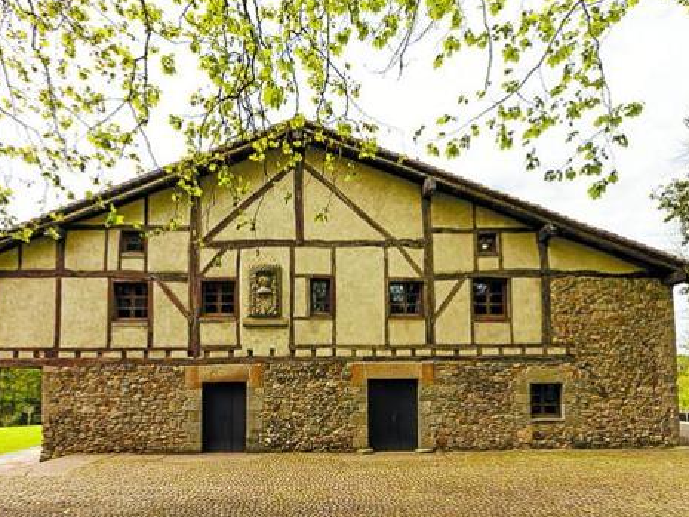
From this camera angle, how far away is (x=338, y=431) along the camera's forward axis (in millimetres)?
12571

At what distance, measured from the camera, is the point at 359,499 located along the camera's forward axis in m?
7.78

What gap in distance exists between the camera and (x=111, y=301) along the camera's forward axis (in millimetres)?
12412

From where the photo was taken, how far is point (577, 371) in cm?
1319

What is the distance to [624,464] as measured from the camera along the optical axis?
10.9 m

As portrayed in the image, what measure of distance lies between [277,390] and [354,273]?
301 cm

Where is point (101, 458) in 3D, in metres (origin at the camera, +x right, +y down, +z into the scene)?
(-4.78, 3.94, 11.40)

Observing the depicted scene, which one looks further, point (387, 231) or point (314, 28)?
point (387, 231)

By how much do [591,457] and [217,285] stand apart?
827cm

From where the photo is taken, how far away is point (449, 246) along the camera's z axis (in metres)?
13.4

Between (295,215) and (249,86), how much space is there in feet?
24.8

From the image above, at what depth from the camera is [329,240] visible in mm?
13110

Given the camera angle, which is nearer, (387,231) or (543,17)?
(543,17)

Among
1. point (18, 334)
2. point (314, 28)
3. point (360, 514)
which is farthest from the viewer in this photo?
point (18, 334)

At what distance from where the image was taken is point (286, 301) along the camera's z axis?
1282cm

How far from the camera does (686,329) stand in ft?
93.3

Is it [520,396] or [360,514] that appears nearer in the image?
[360,514]

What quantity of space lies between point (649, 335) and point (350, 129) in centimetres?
1017

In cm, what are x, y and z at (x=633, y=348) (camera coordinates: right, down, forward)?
(623, 196, 1336)

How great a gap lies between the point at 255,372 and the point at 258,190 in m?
3.98

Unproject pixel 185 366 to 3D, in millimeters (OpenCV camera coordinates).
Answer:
(-3364, 2293, 12406)

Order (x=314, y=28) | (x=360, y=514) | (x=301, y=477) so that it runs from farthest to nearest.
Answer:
(x=301, y=477) > (x=360, y=514) > (x=314, y=28)

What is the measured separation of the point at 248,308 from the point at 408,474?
4.89 metres
